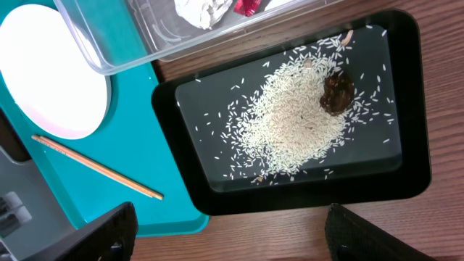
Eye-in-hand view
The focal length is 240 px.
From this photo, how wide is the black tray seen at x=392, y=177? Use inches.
7.7 inches.

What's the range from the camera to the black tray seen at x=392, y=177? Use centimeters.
27.3 centimeters.

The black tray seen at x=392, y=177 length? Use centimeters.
27.6 centimeters.

